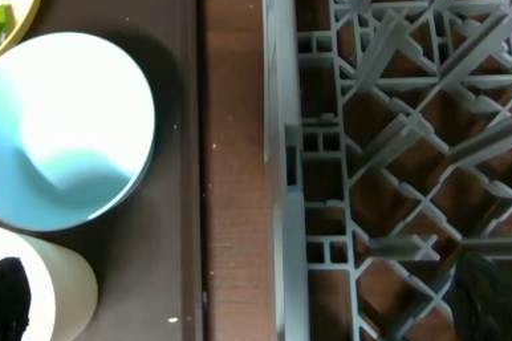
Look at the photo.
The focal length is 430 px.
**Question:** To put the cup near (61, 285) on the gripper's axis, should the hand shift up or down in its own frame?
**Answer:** down

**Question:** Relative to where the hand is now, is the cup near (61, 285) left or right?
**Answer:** left

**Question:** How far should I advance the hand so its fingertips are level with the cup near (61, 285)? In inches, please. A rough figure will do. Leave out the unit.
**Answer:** 3

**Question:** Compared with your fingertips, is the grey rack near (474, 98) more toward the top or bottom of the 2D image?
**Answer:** top

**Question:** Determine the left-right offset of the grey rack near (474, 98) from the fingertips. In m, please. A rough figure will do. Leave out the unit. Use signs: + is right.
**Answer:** +0.15

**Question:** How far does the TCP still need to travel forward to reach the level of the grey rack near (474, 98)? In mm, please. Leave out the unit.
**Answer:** 185

